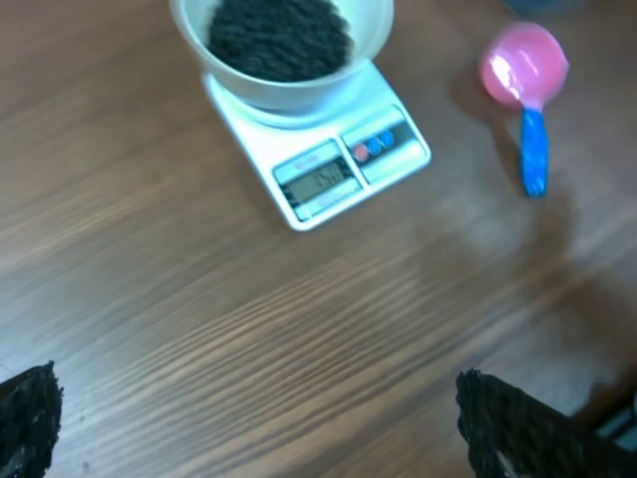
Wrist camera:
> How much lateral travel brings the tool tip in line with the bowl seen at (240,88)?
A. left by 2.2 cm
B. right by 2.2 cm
A.
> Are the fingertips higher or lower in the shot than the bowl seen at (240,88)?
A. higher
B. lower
B.
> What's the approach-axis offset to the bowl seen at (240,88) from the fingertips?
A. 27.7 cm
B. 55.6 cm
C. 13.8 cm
A.
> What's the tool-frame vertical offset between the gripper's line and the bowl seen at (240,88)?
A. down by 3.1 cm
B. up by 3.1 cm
B.
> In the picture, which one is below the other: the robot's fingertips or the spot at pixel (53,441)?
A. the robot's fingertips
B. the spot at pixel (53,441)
B.
